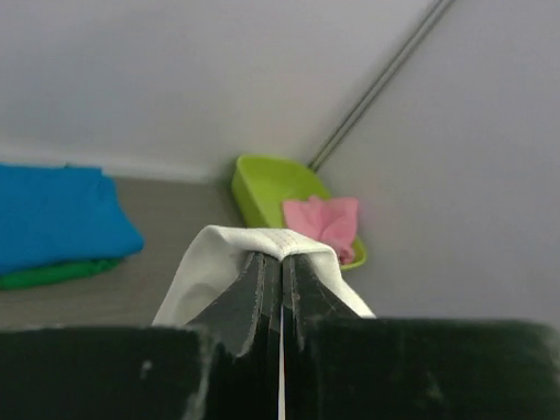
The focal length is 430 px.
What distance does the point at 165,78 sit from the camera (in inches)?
31.78

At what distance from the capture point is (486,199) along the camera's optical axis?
2.888ft

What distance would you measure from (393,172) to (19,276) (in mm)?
803

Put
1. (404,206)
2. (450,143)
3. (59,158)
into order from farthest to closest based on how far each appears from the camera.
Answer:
(404,206) > (450,143) > (59,158)

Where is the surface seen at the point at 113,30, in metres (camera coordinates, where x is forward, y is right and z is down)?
(0.695, -0.270, -0.292)

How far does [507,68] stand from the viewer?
859mm

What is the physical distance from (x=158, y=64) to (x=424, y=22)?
62.7 centimetres

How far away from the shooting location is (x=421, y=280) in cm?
97.6

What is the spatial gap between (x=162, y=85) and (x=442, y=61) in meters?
0.619

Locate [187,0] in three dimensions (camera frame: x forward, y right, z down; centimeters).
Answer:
(71.1, -15.4, -35.0)

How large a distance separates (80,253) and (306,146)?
68.2 centimetres

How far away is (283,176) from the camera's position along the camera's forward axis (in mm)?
1189

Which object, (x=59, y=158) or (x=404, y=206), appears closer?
(x=59, y=158)

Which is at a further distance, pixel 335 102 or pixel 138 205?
pixel 335 102

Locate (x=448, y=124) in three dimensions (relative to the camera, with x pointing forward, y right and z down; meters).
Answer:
(0.949, 0.376, -0.191)

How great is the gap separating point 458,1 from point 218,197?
0.703 meters

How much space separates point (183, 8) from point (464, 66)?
0.605m

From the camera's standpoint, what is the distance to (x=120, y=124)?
33.15 inches

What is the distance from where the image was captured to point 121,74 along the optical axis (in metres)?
0.760

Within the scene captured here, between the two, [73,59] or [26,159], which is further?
[26,159]

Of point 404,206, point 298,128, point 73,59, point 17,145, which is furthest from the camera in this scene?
point 298,128

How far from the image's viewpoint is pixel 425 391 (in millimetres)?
31

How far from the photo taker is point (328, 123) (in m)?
1.140
